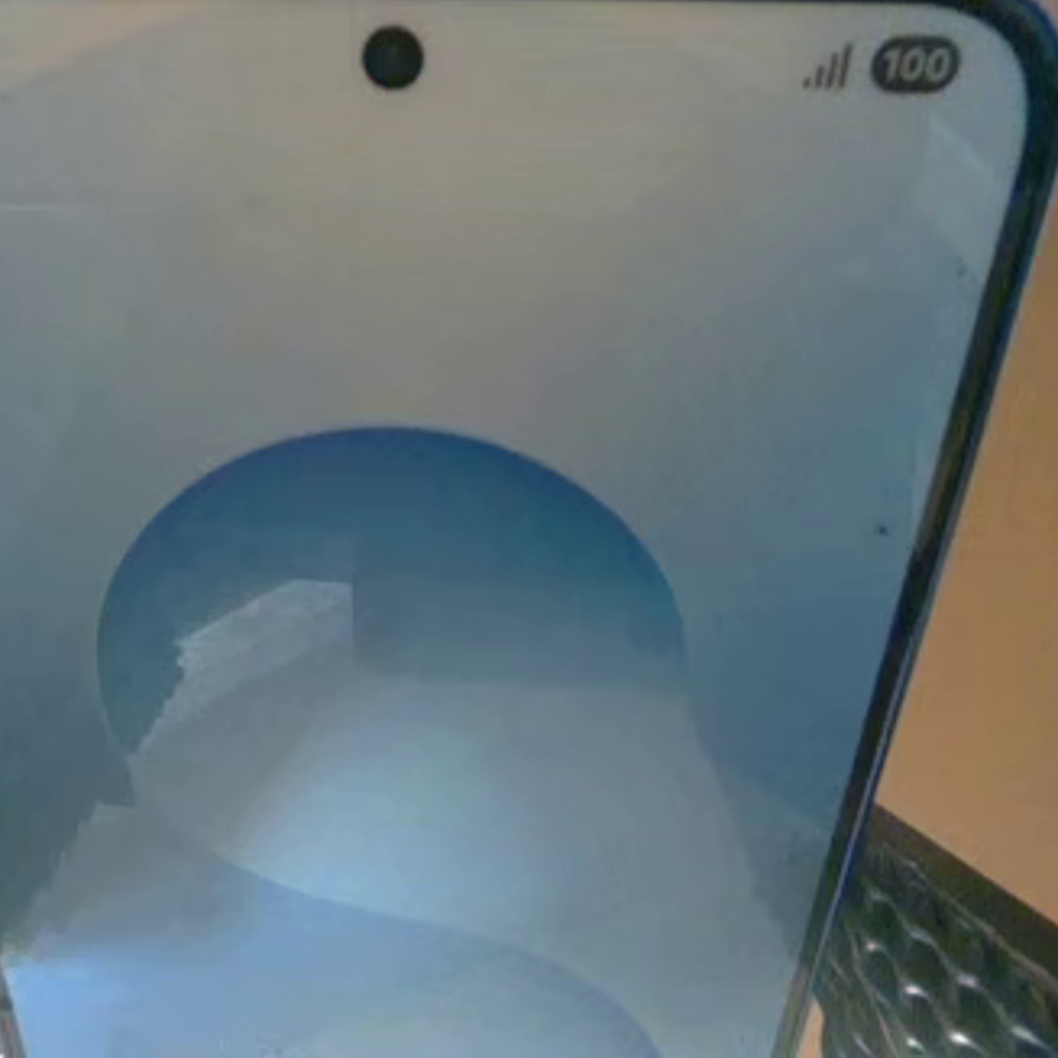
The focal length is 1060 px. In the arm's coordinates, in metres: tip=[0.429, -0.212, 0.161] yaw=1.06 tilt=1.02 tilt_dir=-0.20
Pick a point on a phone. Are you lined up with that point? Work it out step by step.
Phone: at (409, 296)
Where the gripper would land if lowered vertically: (405, 849)
Error right in the picture ≈ 0.017 m
Error up in the picture ≈ 0.038 m
Picture right, in the arm's axes = (cos(yaw), sin(yaw)) = (cos(1.06), sin(1.06)) = (0.489, 0.872)
Picture up, in the arm's axes = (-sin(yaw), cos(yaw)) = (-0.872, 0.489)
Move = error right × picture right + error up × picture up = 0.017 × (0.489, 0.872) + 0.038 × (-0.872, 0.489) = (-0.025, 0.033) m
New position = tip + move = (0.429, -0.212) + (-0.025, 0.033) = (0.404, -0.179) m
Distance to move = √((-0.025)² + 0.033²) = 0.041 m
Lined up (within 0.02 m)? 0.041 ≥ 0.02, so no
